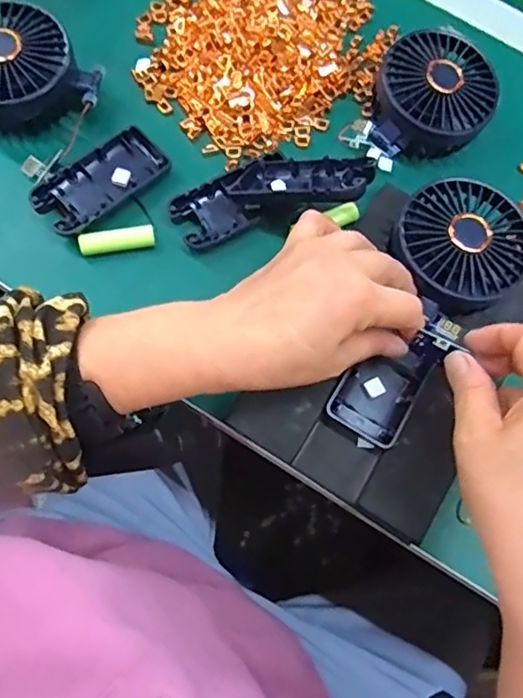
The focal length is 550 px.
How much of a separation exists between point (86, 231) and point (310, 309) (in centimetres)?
18.3

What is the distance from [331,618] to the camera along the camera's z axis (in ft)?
1.842

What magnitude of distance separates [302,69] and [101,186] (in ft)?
0.586

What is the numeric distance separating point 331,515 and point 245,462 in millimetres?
192

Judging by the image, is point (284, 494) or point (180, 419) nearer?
point (180, 419)

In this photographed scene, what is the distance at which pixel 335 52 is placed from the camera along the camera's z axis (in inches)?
17.06

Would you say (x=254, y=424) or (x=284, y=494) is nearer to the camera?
(x=254, y=424)

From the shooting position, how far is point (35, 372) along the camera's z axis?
0.835 ft

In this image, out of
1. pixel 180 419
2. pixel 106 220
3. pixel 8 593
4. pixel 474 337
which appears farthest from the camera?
pixel 180 419

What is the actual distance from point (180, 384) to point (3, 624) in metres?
0.122

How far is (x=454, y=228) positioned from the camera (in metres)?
0.344

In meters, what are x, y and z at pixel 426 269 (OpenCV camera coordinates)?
(0.102, -0.049, 0.339)

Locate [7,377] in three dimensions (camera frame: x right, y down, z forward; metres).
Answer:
(-0.118, 0.013, 0.256)

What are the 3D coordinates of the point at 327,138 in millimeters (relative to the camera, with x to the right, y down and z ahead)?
(50, -161, 420)

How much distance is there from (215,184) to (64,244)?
0.114 m

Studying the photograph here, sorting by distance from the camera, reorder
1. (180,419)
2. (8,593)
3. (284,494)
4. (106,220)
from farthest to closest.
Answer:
(284,494)
(180,419)
(106,220)
(8,593)

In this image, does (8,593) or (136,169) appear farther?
(136,169)

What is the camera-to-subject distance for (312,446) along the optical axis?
13.25 inches

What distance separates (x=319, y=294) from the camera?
27.1cm

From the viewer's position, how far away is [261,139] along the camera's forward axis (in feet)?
1.350

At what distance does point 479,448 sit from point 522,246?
16.2 cm

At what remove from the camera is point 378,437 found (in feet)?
1.093

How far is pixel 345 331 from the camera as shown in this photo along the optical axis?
0.903 ft
